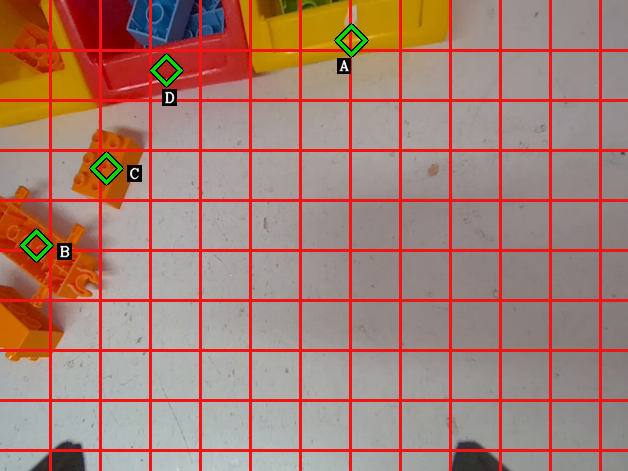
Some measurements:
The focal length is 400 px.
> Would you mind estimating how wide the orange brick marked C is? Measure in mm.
38
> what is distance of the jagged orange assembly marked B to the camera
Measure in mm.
285
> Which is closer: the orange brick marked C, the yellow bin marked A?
yellow bin
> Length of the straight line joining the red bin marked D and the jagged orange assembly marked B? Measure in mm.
149
